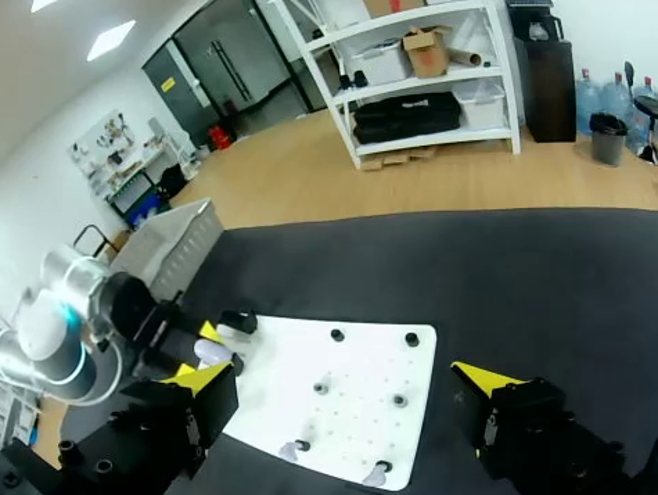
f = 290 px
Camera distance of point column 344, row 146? Close to 2.49m.
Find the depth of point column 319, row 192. Somewhere near 2.09m.
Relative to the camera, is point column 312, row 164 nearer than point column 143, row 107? yes
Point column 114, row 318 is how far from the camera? Depth: 0.26m.
